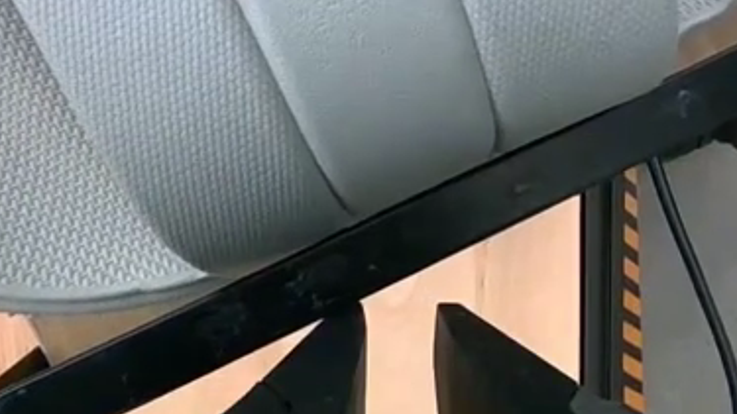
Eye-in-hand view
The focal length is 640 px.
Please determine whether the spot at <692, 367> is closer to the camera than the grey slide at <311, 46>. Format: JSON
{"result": false}
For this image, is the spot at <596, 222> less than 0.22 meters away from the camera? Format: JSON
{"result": false}
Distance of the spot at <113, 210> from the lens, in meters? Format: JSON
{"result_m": 0.084}
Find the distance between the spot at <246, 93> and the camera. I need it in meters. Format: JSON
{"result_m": 0.072}
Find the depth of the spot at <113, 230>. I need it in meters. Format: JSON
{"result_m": 0.084}
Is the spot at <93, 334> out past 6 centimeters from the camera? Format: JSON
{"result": true}
